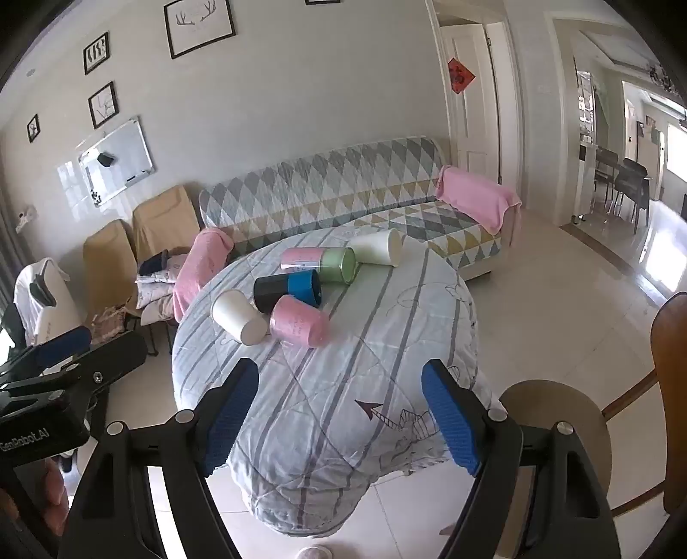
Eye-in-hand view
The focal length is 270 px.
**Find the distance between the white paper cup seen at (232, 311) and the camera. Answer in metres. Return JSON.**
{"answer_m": 0.397}

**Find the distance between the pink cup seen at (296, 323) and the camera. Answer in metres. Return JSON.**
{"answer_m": 0.359}

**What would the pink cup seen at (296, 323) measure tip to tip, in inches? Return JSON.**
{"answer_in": 3.3}

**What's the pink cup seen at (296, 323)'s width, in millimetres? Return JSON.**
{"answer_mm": 58}

